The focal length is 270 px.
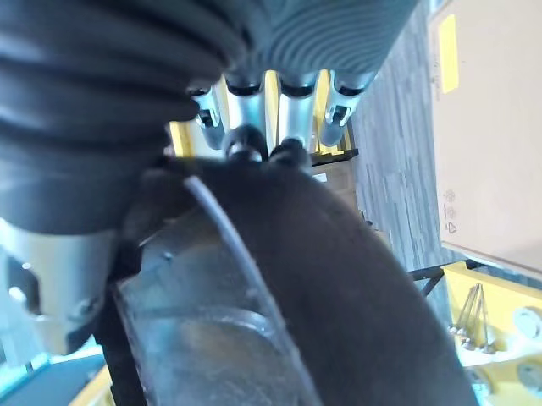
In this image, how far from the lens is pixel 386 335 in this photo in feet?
0.20

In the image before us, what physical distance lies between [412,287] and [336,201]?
0.04m

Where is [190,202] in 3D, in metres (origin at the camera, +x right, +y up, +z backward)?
(-0.018, 0.004, -0.070)

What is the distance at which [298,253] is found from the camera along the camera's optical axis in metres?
0.07

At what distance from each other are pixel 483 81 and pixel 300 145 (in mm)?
403

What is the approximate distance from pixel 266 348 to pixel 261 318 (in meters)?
0.01

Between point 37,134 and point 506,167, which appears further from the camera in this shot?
point 506,167

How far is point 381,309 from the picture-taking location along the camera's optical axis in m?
0.07

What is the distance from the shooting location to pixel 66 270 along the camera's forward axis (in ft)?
0.21

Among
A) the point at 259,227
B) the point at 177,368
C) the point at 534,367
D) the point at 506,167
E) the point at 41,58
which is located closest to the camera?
the point at 41,58

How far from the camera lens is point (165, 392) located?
128 mm

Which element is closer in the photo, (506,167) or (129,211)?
(129,211)

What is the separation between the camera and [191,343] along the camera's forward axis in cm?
11.6

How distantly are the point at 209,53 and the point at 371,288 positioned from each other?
65 mm

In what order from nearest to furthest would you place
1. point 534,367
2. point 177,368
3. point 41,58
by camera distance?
point 41,58 → point 177,368 → point 534,367

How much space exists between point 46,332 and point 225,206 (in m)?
0.07

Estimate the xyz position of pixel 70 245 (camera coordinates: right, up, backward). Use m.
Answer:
(-0.042, -0.007, -0.060)

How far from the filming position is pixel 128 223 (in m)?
0.07

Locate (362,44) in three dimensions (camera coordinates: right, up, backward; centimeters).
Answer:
(2.8, 4.5, -7.0)

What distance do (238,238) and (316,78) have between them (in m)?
0.07

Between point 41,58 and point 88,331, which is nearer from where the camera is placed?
point 41,58

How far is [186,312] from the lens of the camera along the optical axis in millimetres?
89

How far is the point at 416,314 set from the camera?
0.232 ft
